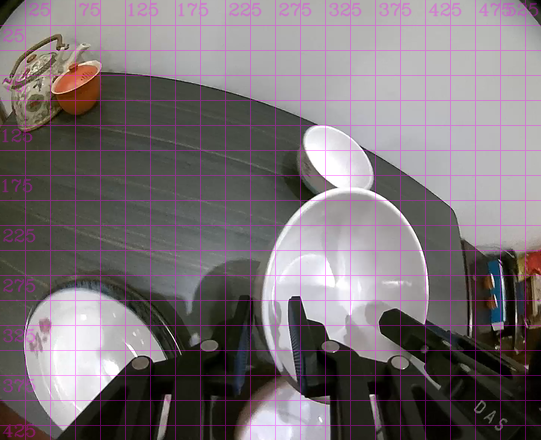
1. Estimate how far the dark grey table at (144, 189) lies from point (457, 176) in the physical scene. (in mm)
746 mm.
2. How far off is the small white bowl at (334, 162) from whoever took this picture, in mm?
338 mm.
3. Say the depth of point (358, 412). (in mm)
40 mm.
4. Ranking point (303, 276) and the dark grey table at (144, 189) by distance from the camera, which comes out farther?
The dark grey table at (144, 189).
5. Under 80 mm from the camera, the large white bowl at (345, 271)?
No.
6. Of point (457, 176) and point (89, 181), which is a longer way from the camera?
Point (457, 176).
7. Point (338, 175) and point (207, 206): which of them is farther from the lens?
Point (338, 175).
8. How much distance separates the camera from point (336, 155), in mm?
345 mm.
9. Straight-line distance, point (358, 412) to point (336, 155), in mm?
349 mm.
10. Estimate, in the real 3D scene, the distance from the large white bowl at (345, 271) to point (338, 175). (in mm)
199 mm.
